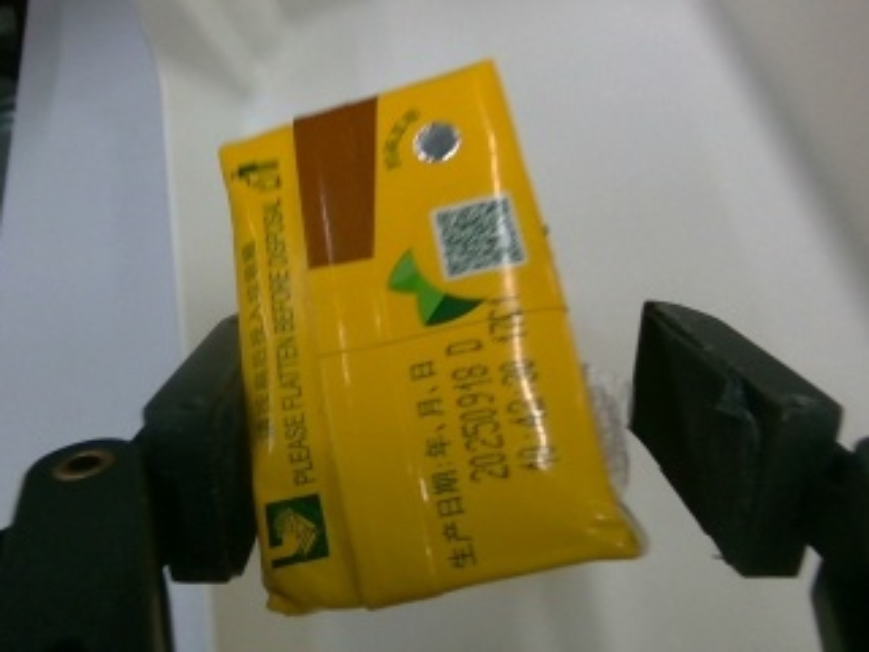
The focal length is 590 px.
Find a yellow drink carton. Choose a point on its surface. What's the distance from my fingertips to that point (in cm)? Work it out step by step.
Where the fingertips would meet: at (477, 359), depth ≈ 11.2 cm
Yellow drink carton: at (419, 338), depth ≈ 6.8 cm
Ahead = object depth - fingertip depth = 6.8 - 11.2 = -4.4 cm
Right of the fingertips ≈ -1.0 cm
Down from the fingertips ≈ -0.5 cm
Total distance = √(ahead² + right² + down²) = √((-4.4)² + (-1.0)² + (-0.5)²) = 4.5 cm
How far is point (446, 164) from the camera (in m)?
0.08
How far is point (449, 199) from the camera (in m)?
0.07
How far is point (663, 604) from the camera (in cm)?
14.6
